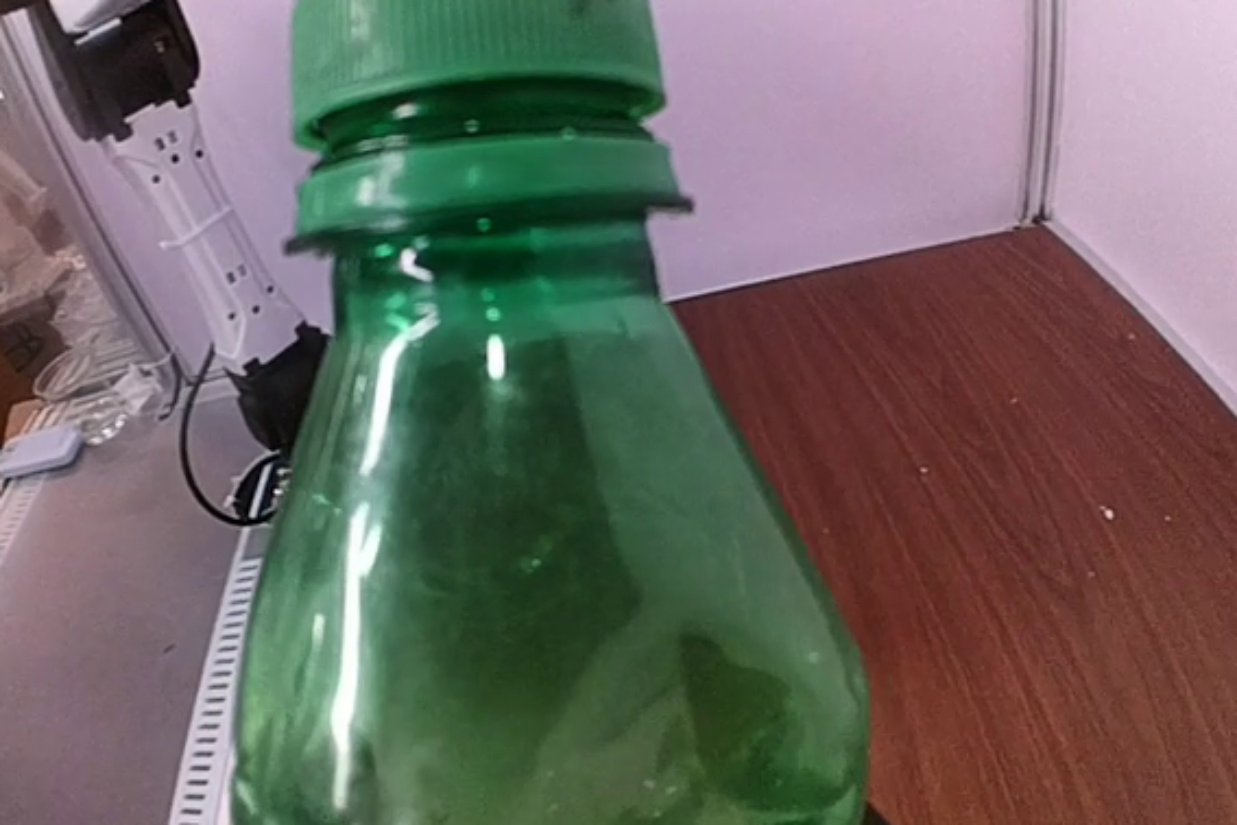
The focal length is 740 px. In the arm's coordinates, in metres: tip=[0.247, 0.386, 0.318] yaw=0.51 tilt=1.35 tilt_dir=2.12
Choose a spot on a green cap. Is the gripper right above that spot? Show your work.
Green cap: at (474, 1)
Where the gripper would land: (561, 769)
Offset right in the picture: about 0.013 m, ignoring height (the point only appears left of the landing spot because of the viewpoint)
Offset up in the picture: about 0.010 m
Picture right, in the arm's axes = (cos(yaw), sin(yaw)) = (cos(0.51), sin(0.51)) = (0.873, 0.488)
Picture up, in the arm's axes = (-sin(yaw), cos(yaw)) = (-0.488, 0.873)
Move = offset right * picture right + offset up * picture up = 0.013 * (0.873, 0.488) + 0.010 * (-0.488, 0.873) = (0.006, 0.015) m
New position = tip + move = (0.247, 0.386) + (0.006, 0.015) = (0.253, 0.401) m
Length of the move = sqrt(0.006^2 + 0.015^2) = 0.016 m
Lined up (within 0.02 m)? 0.016 < 0.02, so yes
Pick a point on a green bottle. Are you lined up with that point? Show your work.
Green bottle: at (550, 662)
Where the gripper would land: (561, 769)
Offset right in the picture: about 0.010 m
Offset up in the picture: about -0.017 m, ignoring height (the point only appears above the landing spot because of the viewpoint)
Picture right, in the arm's axes = (cos(yaw), sin(yaw)) = (cos(0.51), sin(0.51)) = (0.873, 0.488)
Picture up, in the arm's axes = (-sin(yaw), cos(yaw)) = (-0.488, 0.873)
Move = offset right * picture right + offset up * picture up = 0.010 * (0.873, 0.488) + (-0.017) * (-0.488, 0.873) = (0.017, -0.010) m
New position = tip + move = (0.247, 0.386) + (0.017, -0.010) = (0.264, 0.376) m
Length of the move = sqrt(0.017^2 + (-0.010)^2) = 0.01972 m
Lined up (within 0.02 m)? 0.01972 < 0.02, so yes
